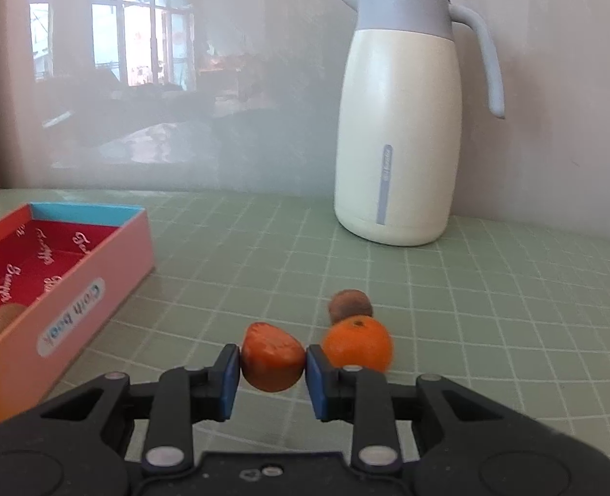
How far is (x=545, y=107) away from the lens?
14.39 inches

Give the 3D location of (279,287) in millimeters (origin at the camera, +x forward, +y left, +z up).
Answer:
(292, 21, -32)

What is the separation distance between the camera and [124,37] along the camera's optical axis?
1.394ft

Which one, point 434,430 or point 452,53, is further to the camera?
point 452,53

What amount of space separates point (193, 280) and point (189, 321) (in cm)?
5.4

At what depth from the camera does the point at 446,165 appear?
325mm

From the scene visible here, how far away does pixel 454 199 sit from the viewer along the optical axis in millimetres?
449

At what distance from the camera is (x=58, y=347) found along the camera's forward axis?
0.614ft

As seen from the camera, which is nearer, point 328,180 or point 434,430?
point 434,430

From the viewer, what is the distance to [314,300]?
27.7cm

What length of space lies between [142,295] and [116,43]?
41.5cm

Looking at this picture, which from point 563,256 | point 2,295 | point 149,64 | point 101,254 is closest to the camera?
point 101,254

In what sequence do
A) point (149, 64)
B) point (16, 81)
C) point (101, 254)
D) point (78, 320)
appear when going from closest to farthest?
point (78, 320) < point (101, 254) < point (149, 64) < point (16, 81)

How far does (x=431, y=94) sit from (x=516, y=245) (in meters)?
0.20

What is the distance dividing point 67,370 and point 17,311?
0.05m

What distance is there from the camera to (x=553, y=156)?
38.9cm

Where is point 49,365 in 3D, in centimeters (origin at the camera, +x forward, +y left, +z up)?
(17.7, 16.1, -7.3)

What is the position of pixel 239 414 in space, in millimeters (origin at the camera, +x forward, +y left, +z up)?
(181, 35, -91)

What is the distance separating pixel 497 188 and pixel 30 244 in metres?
0.57

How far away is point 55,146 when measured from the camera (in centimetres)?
53.0

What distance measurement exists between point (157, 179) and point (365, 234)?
0.34 meters

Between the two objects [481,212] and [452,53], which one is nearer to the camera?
[452,53]

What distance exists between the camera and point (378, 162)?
0.32m
